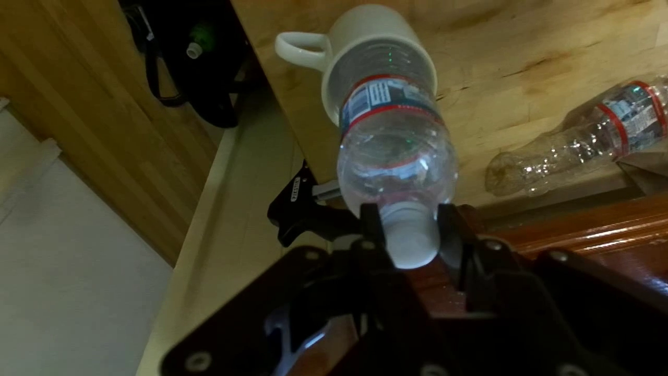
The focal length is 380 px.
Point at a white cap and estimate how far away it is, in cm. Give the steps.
Pixel: (407, 217)
Opposite edges: (405, 202), (417, 267)
Span in the image = sqrt((417 - 405)^2 + (267 - 202)^2) = 66 px
Physical span ≈ 2.8 cm
Distance from the camera = focal length * physical span / span in the image = 380 * 2.8 / 66 = 16.1 cm
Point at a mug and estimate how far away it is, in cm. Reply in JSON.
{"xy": [372, 24], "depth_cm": 26.6}
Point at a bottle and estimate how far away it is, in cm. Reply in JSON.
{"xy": [611, 128], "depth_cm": 35.9}
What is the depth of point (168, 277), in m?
1.888
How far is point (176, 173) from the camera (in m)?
1.539
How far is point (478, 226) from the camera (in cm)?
36.2
